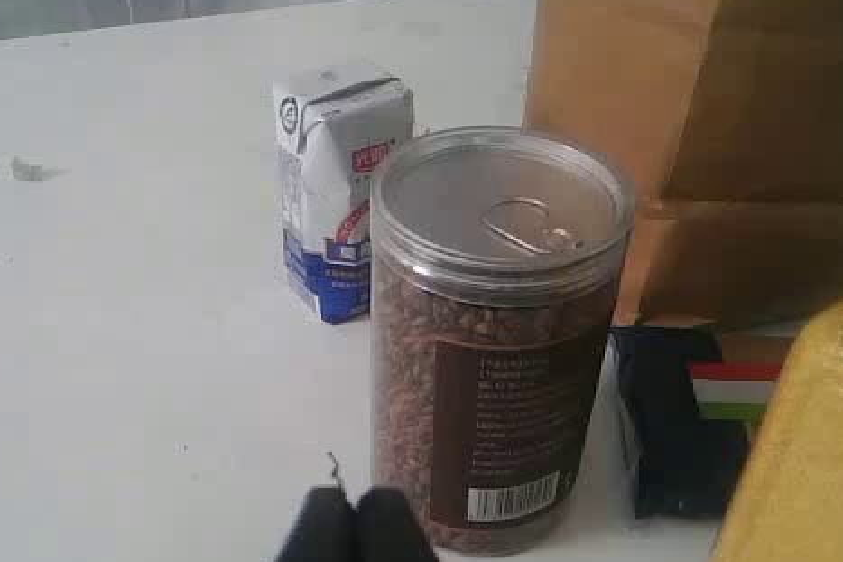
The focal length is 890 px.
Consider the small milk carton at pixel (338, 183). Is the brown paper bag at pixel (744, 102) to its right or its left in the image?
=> right
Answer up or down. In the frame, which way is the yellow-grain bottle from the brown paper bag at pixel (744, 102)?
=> down
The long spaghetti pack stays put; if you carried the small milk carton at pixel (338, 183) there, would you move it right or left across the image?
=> right
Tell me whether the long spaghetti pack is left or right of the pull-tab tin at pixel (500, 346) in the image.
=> right
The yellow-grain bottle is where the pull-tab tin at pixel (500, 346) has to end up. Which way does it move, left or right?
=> right
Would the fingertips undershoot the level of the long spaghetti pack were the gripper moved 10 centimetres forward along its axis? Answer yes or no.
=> yes
